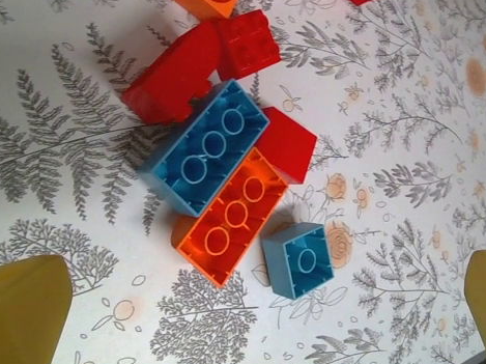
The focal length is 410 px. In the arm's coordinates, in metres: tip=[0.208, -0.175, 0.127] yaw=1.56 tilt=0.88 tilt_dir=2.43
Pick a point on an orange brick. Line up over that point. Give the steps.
Orange brick: at (232, 216)
Spot straight below the gripper: (114, 235)
Offset right in the picture ~ 0.053 m
Offset up in the picture ~ 0.008 m
Picture right, in the arm's axes = (cos(yaw), sin(yaw)) = (cos(1.56), sin(1.56)) = (0.011, 1.000)
Picture up, in the arm's axes = (-sin(yaw), cos(yaw)) = (-1.000, 0.011)
Move = offset right * picture right + offset up * picture up = 0.053 * (0.011, 1.000) + 0.008 * (-1.000, 0.011) = (-0.007, 0.053) m
Goal = tip + move = (0.208, -0.175) + (-0.007, 0.053) = (0.201, -0.122) m
Length of the move = sqrt((-0.007)**2 + 0.053**2) = 0.053 m
Lined up before moving (within 0.02 m)? 0.053 >= 0.02, so no
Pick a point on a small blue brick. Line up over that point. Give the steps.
Small blue brick: at (297, 258)
Spot straight below the gripper: (114, 235)
Offset right in the picture ~ 0.092 m
Offset up in the picture ~ -0.017 m
Picture right, in the arm's axes = (cos(yaw), sin(yaw)) = (cos(1.56), sin(1.56)) = (0.011, 1.000)
Picture up, in the arm's axes = (-sin(yaw), cos(yaw)) = (-1.000, 0.011)
Move = offset right * picture right + offset up * picture up = 0.092 * (0.011, 1.000) + (-0.017) * (-1.000, 0.011) = (0.018, 0.092) m
Goal = tip + move = (0.208, -0.175) + (0.018, 0.092) = (0.226, -0.083) m
Length of the move = sqrt(0.018**2 + 0.092**2) = 0.094 m
Lined up before moving (within 0.02 m)? 0.094 >= 0.02, so no
